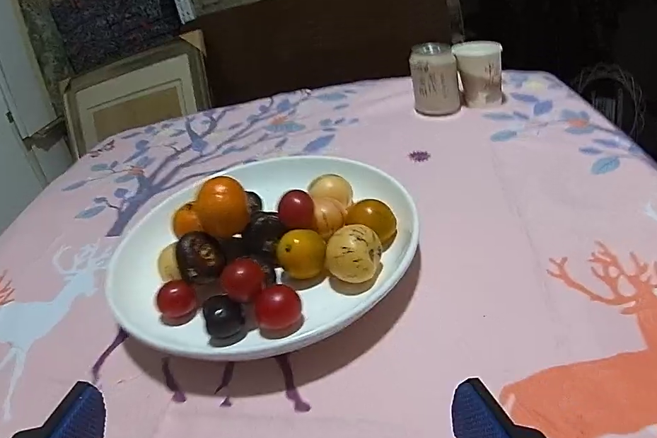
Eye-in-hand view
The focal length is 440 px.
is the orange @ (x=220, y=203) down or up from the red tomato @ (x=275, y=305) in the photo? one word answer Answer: Up
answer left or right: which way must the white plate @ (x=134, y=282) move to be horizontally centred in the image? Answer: Right
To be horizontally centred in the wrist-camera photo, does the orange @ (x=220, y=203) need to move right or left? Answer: Right
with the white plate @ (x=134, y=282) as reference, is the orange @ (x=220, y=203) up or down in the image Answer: Up
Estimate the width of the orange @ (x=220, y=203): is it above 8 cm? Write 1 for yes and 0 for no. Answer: 0
